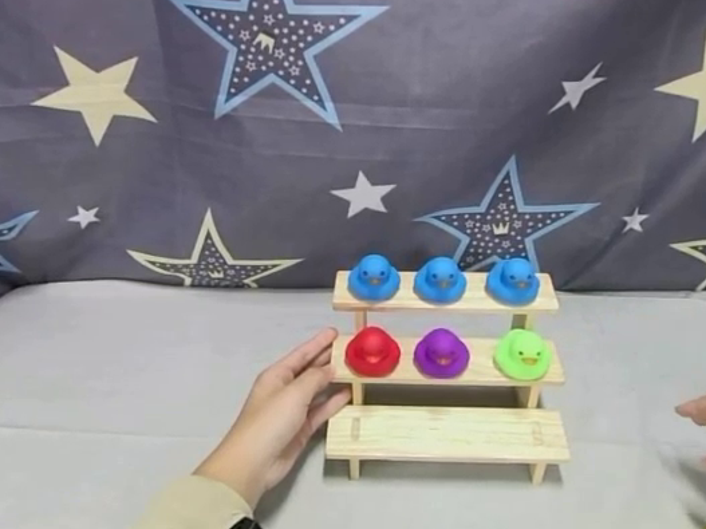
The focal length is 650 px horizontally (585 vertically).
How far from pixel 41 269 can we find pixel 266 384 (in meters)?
0.43

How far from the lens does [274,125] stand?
1.981 feet

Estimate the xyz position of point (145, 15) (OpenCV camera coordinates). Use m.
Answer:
(-0.190, -0.254, 0.584)

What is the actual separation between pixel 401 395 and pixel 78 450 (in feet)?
0.98

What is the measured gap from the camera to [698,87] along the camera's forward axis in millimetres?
596

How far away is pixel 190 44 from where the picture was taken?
0.58m

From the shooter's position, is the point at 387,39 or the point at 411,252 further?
the point at 411,252

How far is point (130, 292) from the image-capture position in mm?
796

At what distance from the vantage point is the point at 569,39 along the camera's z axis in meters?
0.53

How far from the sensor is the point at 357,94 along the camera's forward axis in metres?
0.58

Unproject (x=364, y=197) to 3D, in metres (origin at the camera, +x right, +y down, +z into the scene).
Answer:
(0.012, -0.075, 0.645)

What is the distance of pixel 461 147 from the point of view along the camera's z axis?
0.60 meters

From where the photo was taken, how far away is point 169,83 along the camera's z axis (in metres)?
0.62

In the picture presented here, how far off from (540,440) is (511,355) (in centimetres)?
8.1

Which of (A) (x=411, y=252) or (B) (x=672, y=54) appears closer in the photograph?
(B) (x=672, y=54)

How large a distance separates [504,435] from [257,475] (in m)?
0.21

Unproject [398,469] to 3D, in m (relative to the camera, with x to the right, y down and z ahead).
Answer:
(0.040, 0.195, 0.570)

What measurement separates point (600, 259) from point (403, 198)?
246 millimetres

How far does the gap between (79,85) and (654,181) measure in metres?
0.59

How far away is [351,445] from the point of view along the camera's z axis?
550 mm
